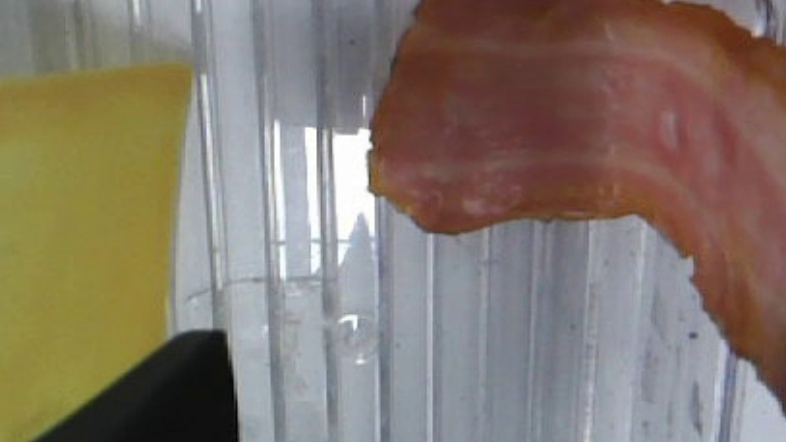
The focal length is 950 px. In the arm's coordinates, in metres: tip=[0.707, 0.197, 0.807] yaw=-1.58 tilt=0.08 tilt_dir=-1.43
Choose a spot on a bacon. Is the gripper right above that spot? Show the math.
Bacon: pixel (545, 99)
Spot straight below the gripper: (484, 191)
Offset right in the picture ≈ 0.011 m
Offset up in the picture ≈ 0.019 m
Picture right, in the arm's axes = (cos(yaw), sin(yaw)) = (cos(-1.58), sin(-1.58)) = (-0.009, -1.000)
Picture up, in the arm's axes = (-sin(yaw), cos(yaw)) = (1.000, -0.009)
Move = offset right × picture right + offset up × picture up = 0.011 × (-0.009, -1.000) + 0.019 × (1.000, -0.009) = (0.019, -0.011) m
Target = tip + move = (0.707, 0.197) + (0.019, -0.011) = (0.726, 0.186) m
Distance to move = √(0.019² + (-0.011)²) = 0.022 m
Lined up (within 0.02 m)? 0.022 ≥ 0.02, so no
